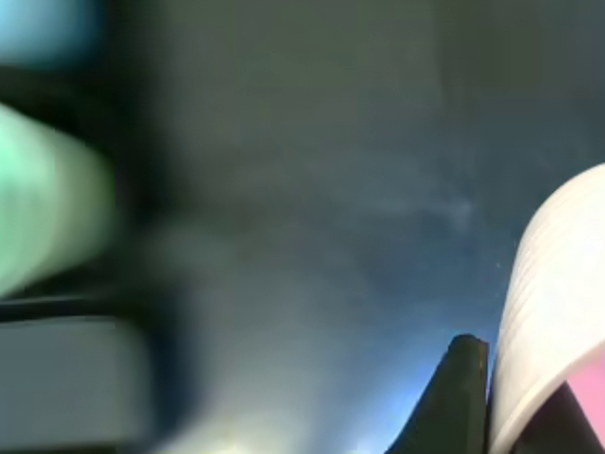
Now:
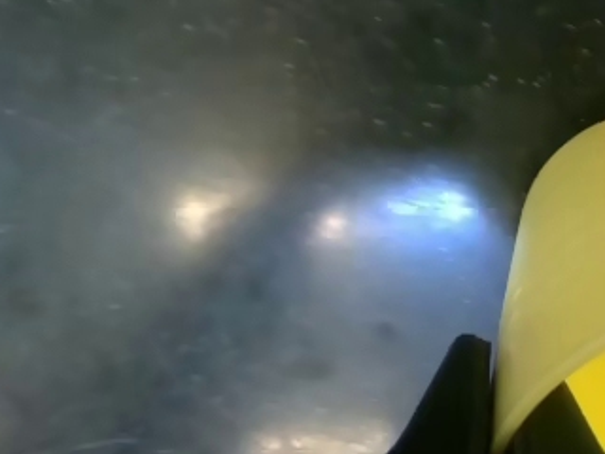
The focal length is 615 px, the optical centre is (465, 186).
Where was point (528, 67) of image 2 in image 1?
hidden
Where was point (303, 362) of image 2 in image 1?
out of view
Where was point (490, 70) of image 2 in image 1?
hidden
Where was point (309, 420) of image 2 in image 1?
out of view
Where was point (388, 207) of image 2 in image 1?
hidden
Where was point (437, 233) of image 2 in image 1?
out of view
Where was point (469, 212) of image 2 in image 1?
hidden
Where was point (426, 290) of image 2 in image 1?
out of view
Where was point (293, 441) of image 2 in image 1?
out of view
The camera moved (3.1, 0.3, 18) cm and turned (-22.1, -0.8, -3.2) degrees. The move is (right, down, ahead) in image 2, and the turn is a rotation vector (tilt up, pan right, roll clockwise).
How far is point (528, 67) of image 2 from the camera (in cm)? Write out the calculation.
Match in image 1: hidden, so can't triangulate
Depth ≈ 13.8 cm
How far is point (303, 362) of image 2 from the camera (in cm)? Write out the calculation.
Match in image 1: out of view, so can't triangulate
Depth ≈ 15.8 cm
